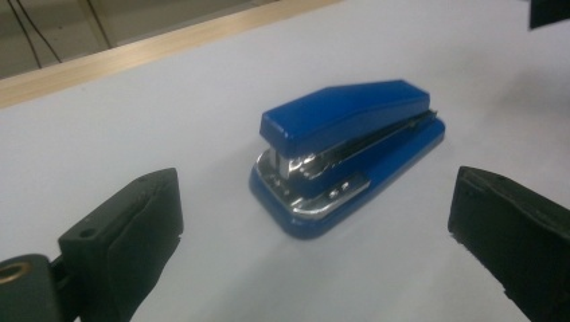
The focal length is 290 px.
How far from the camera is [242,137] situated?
0.202 metres

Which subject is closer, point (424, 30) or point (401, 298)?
point (401, 298)

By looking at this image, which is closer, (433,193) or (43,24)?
(433,193)

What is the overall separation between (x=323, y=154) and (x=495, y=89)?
0.193 m

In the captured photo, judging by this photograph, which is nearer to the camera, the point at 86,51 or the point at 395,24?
the point at 395,24

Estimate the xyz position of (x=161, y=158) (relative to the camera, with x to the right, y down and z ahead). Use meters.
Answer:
(-0.080, -0.002, 0.188)

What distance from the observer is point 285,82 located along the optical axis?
0.249 metres

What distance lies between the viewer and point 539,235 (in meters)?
0.064

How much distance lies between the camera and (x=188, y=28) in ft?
1.220

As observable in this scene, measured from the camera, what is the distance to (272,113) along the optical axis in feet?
0.418

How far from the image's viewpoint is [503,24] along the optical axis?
33.1cm

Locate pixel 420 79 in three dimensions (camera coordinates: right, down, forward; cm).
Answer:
(11.7, -7.1, 25.3)

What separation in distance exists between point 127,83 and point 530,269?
277mm

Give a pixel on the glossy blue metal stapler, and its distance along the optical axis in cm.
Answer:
(346,152), 15.7 cm

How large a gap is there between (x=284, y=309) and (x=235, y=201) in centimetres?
6.3

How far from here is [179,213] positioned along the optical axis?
0.087 m

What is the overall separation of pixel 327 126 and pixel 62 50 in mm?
1345

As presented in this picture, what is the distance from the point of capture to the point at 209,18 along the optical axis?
1.431 metres
